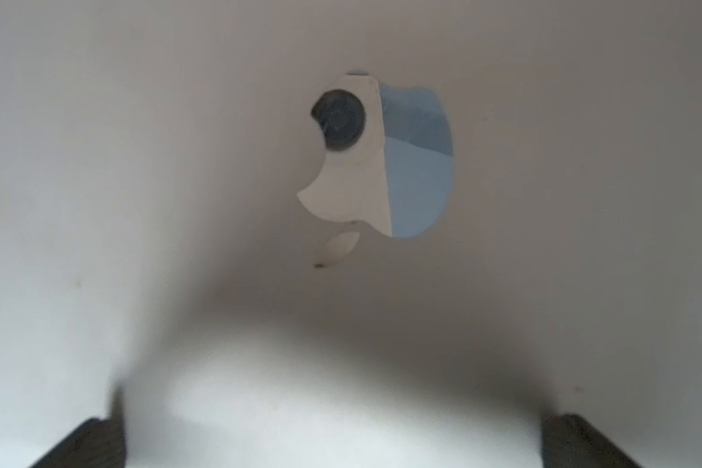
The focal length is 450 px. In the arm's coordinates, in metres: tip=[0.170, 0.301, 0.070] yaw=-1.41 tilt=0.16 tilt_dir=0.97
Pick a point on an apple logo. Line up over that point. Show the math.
Apple logo: at (376, 158)
Where the gripper would land: (342, 401)
Gap right in the picture ≈ 0.006 m
Gap up in the picture ≈ 0.053 m
Picture right, in the arm's axes = (cos(yaw), sin(yaw)) = (cos(-1.41), sin(-1.41)) = (0.160, -0.987)
Picture up, in the arm's axes = (-sin(yaw), cos(yaw)) = (0.987, 0.160)
Move = gap right × picture right + gap up × picture up = 0.006 × (0.160, -0.987) + 0.053 × (0.987, 0.160) = (0.053, 0.003) m
New position = tip + move = (0.170, 0.301) + (0.053, 0.003) = (0.223, 0.304) m
Length of the move = √(0.053² + 0.003²) = 0.053 m
Already lined up (within 0.02 m)? 0.053 ≥ 0.02, so no
